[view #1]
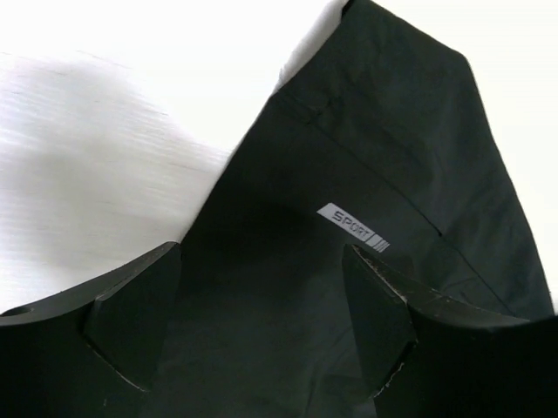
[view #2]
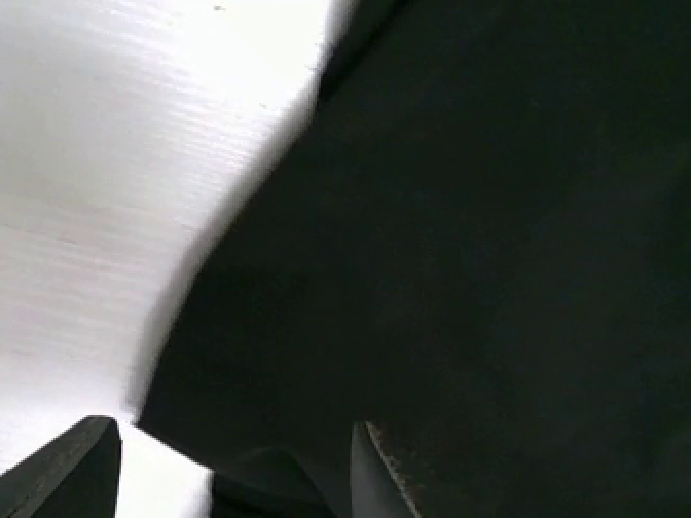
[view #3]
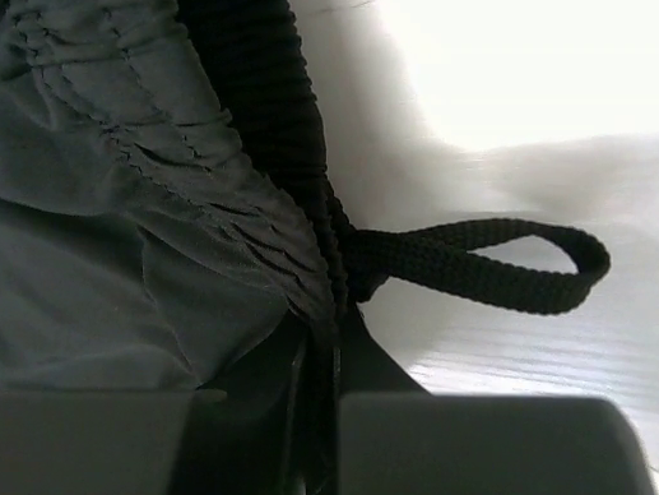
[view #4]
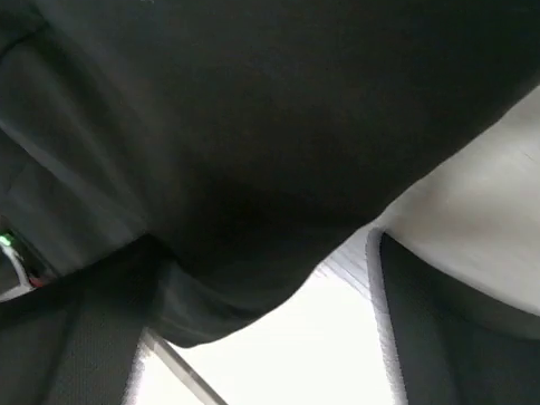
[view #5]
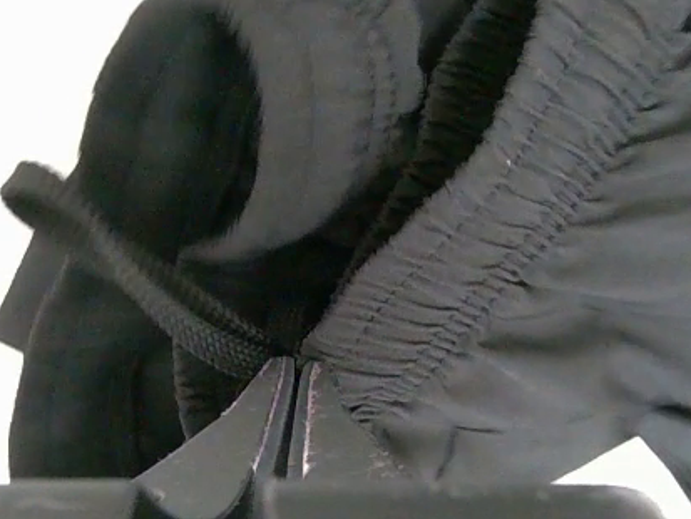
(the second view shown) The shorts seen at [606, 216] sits 25.5 cm from the camera.
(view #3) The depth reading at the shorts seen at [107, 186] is 15.8 cm.
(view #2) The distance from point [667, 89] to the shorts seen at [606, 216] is 4.0 cm.
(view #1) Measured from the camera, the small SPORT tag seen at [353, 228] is 20.4 cm away.
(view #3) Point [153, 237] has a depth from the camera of 16.3 cm.
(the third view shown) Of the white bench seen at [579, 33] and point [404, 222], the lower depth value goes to the white bench seen at [579, 33].
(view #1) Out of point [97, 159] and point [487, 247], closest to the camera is point [97, 159].
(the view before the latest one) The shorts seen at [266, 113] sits 12.7 cm from the camera.
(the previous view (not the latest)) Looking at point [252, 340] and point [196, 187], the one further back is point [252, 340].
